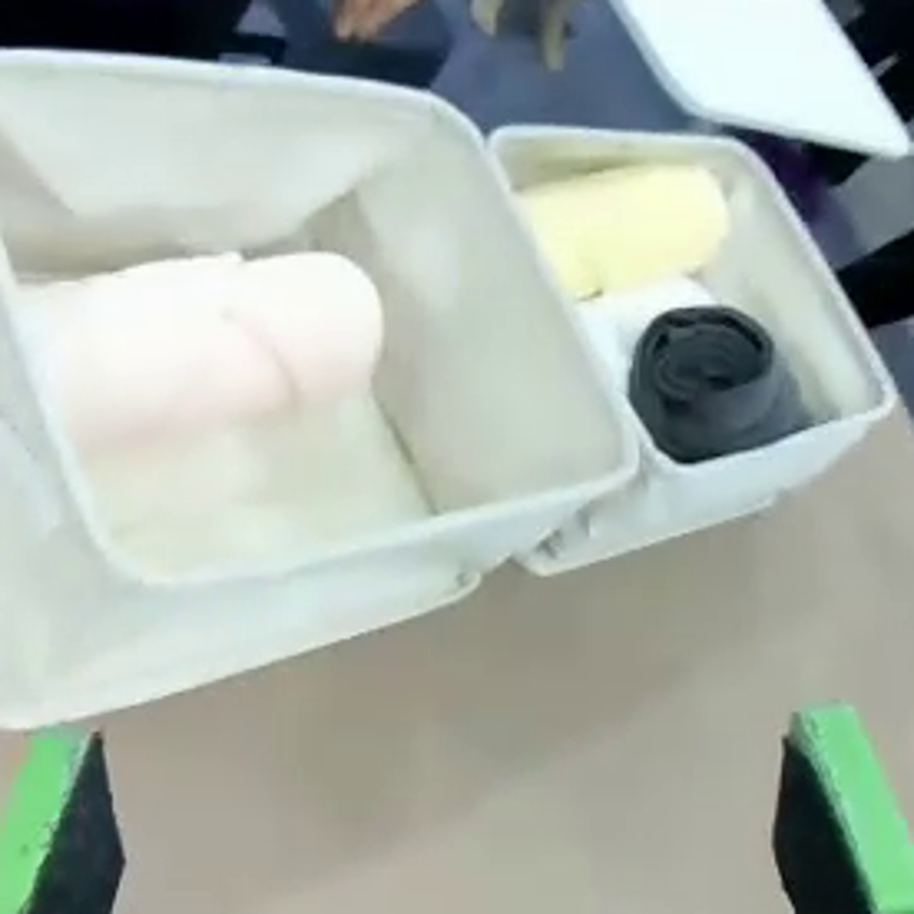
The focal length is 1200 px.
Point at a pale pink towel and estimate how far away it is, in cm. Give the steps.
Location: (153, 352)
Edge pixels: (193, 259), (224, 422)
Apparent size = √((224 - 193)² + (422 - 259)²) = 166 px
Real size ≈ 7.2 cm
Distance = focal length · real size / apparent size = 1200 · 7.2 / 166 = 52.0 cm
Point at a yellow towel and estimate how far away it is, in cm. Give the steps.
Location: (624, 226)
Edge pixels: (616, 170), (644, 283)
Apparent size = √((644 - 616)² + (283 - 170)²) = 116 px
Real size ≈ 7.3 cm
Distance = focal length · real size / apparent size = 1200 · 7.3 / 116 = 75.5 cm
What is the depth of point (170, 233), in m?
0.56
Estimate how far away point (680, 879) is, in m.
0.61
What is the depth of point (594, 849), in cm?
58.3
